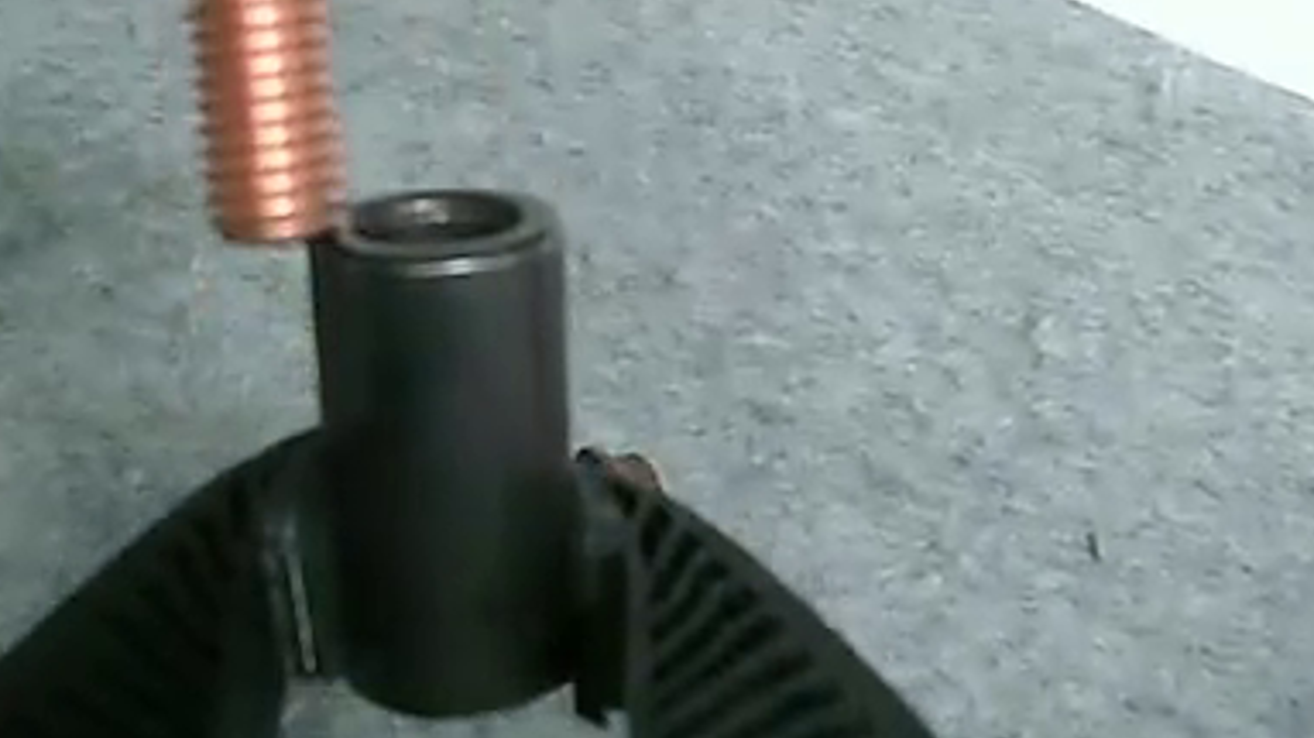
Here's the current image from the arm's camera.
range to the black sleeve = 11.1cm.
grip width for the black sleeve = 1.9cm.
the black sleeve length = 4.0cm.
